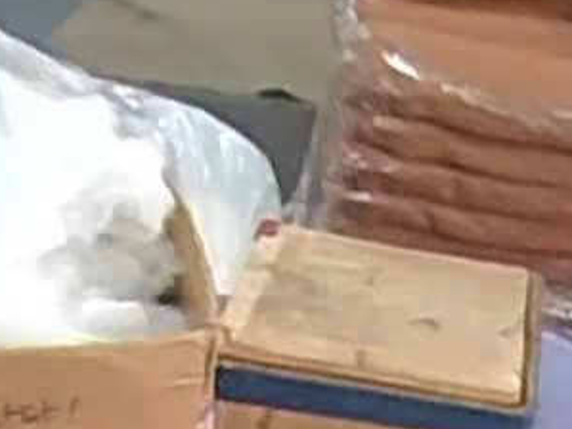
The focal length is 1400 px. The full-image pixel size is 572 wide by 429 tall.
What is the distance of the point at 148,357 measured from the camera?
0.743m

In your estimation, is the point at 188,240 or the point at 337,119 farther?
the point at 337,119

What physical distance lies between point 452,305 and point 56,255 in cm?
28.9

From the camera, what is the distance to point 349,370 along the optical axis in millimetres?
887

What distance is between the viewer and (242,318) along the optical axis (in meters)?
0.922

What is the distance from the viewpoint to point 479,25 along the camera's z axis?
6.593 ft

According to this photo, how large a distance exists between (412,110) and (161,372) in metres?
1.232

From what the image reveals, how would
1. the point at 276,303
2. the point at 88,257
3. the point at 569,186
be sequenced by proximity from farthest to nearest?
the point at 569,186
the point at 276,303
the point at 88,257

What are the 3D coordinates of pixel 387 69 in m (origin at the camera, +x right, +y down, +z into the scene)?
(0.141, -0.200, 1.953)

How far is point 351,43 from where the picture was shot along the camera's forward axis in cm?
197.1

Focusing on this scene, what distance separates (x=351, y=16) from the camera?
1.990 meters

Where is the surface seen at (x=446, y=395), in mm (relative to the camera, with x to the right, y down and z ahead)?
(101, 114, 876)

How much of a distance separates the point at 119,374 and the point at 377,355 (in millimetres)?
214

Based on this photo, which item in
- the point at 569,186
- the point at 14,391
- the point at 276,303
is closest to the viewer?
the point at 14,391

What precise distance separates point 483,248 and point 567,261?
11.6 centimetres

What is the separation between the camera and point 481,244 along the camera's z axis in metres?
1.900

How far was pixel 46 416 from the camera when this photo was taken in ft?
2.438

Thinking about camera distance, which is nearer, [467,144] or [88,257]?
[88,257]

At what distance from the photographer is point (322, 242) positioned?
3.377 ft

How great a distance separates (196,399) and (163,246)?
0.152 metres

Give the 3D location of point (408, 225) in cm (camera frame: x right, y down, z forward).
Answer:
(16.8, 1.5, 192.3)

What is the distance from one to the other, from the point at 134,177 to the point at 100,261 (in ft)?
0.183

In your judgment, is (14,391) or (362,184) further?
(362,184)
